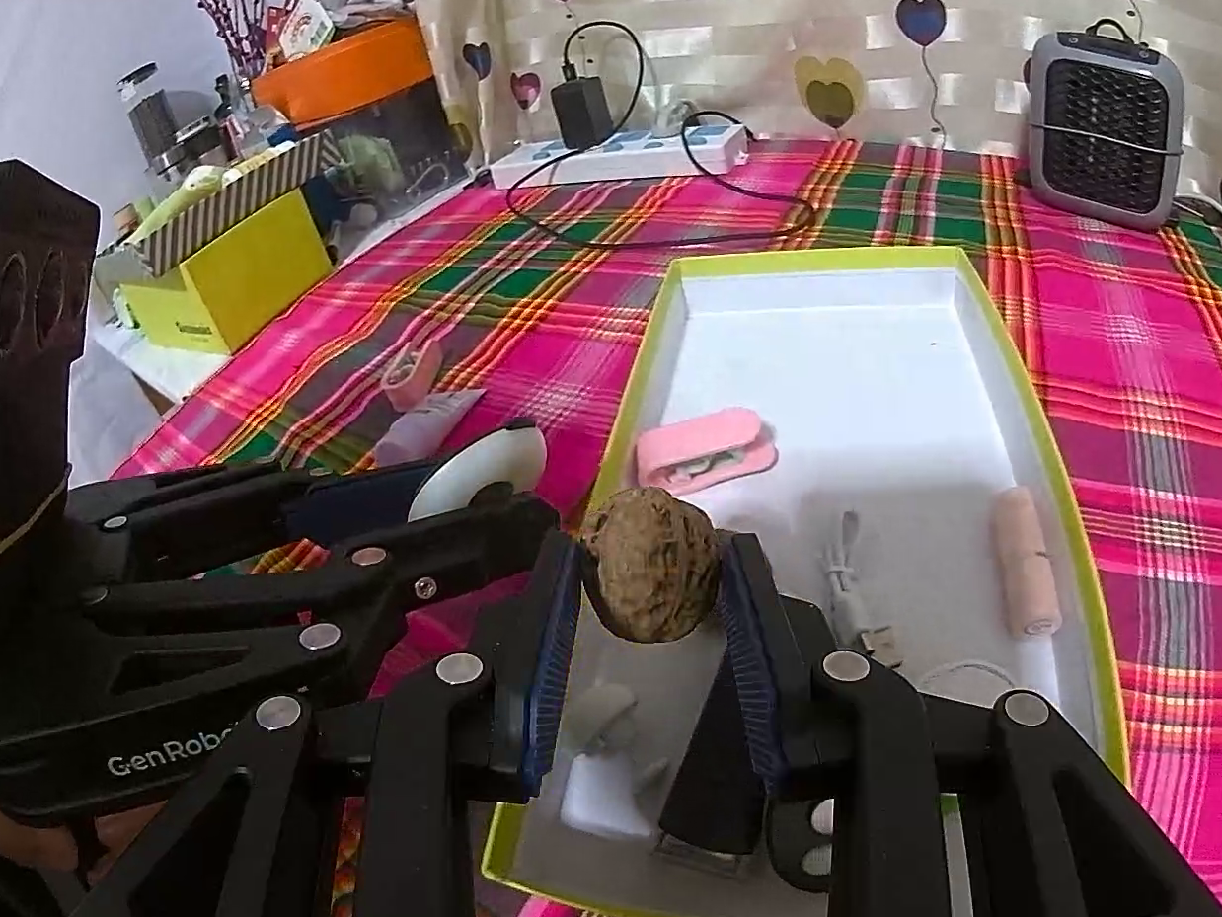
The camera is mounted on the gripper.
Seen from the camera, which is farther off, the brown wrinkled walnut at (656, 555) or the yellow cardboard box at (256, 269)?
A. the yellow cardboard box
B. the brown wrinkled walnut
A
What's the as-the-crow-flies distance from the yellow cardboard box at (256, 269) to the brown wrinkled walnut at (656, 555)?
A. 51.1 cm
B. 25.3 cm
A
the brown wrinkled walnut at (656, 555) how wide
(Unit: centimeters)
2.3 cm.
